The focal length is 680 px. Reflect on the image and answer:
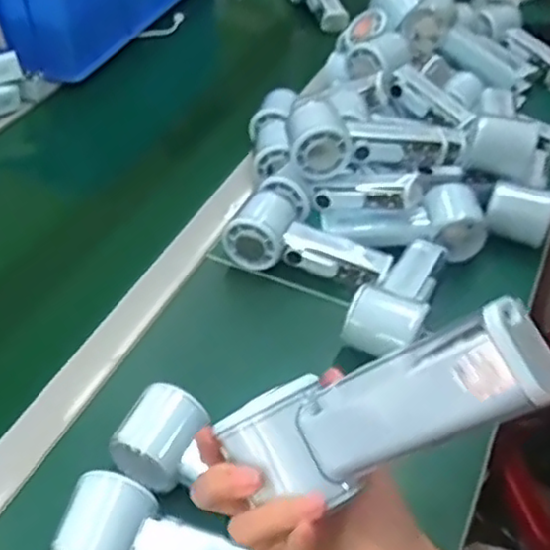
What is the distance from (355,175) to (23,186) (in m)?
0.542

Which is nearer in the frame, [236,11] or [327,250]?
[327,250]

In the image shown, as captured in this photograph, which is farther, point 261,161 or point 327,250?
point 261,161

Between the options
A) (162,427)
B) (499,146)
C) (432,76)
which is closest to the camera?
(162,427)

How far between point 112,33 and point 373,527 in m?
0.873

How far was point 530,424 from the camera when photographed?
1224 mm

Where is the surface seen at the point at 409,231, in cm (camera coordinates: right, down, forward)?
(12.8, -4.1, 67.7)

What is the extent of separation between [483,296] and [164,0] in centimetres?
74.6

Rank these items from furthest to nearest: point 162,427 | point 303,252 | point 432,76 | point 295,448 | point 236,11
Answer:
1. point 236,11
2. point 432,76
3. point 303,252
4. point 162,427
5. point 295,448

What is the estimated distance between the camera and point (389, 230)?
679mm

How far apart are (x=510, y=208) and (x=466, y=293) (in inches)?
3.86

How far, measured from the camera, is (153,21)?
110.6 centimetres

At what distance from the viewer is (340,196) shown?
2.230 ft

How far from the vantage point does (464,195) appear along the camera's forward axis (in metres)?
0.702

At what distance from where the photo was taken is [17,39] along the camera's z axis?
0.923 metres

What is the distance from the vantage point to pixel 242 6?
157.7cm

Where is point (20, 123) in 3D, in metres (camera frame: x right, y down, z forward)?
(-0.345, -0.205, 0.907)

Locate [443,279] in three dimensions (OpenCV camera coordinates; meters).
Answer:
(0.164, 0.006, 0.688)

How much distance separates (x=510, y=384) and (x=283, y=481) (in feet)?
0.368

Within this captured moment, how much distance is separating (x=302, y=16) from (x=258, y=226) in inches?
27.05

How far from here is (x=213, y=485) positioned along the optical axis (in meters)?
0.297

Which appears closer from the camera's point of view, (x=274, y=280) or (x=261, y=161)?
(x=274, y=280)

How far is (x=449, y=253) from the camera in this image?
0.686m
